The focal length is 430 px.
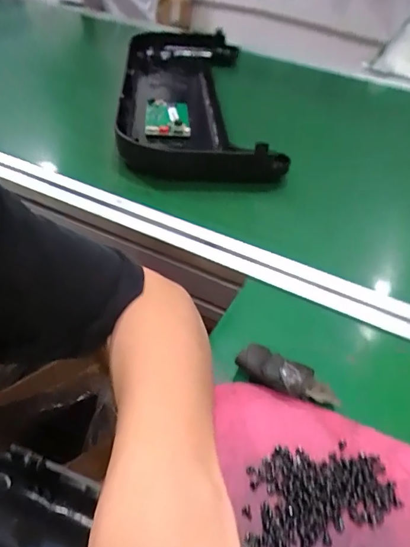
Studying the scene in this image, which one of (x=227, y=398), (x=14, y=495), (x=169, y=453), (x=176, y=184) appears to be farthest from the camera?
(x=176, y=184)

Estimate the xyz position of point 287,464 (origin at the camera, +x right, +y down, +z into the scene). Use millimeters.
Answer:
(49, 114, 256)

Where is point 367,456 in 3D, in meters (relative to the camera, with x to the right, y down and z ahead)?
(0.101, 0.113, 0.265)

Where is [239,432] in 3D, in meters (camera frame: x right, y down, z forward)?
(0.022, 0.099, 0.267)

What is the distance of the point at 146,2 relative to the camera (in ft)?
4.30

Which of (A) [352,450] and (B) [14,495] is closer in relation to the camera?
(B) [14,495]

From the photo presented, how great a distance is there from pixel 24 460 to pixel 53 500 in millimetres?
38

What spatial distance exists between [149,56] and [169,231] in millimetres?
580

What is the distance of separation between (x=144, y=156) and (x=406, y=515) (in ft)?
1.36

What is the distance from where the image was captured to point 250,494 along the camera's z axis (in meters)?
0.24

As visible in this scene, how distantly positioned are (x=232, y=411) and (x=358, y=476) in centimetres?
8.3

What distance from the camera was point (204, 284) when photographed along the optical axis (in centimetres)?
43.3

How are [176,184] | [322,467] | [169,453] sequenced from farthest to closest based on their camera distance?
[176,184] → [322,467] → [169,453]

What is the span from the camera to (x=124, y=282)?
12.29 inches

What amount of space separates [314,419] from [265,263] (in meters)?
0.17

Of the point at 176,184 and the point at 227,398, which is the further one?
the point at 176,184

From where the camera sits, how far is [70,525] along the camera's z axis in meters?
0.22

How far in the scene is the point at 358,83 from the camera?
716 mm

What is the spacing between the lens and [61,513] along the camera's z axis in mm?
220

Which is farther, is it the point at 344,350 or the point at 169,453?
the point at 344,350

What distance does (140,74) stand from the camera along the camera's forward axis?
32.61 inches

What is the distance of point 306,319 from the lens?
0.35 metres

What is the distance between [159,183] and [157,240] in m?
0.10
